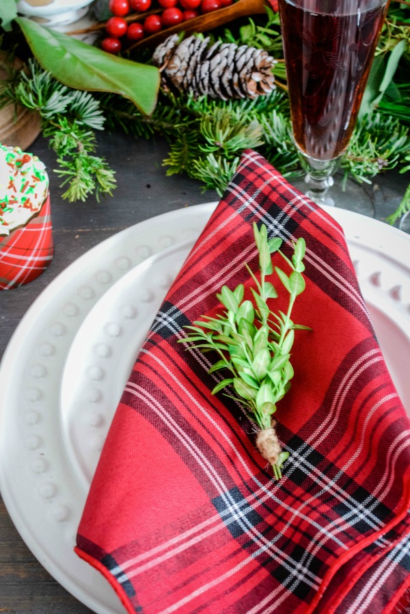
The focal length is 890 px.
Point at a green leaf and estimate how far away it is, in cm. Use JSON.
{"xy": [91, 66], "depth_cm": 67.3}
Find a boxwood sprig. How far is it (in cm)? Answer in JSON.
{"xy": [257, 342], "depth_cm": 50.4}
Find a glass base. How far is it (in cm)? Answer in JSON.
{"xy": [341, 196], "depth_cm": 69.2}
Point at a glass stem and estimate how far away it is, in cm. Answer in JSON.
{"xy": [319, 177], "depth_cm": 66.3}
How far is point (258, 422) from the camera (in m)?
0.507
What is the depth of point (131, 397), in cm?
50.7
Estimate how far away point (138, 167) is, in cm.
71.2
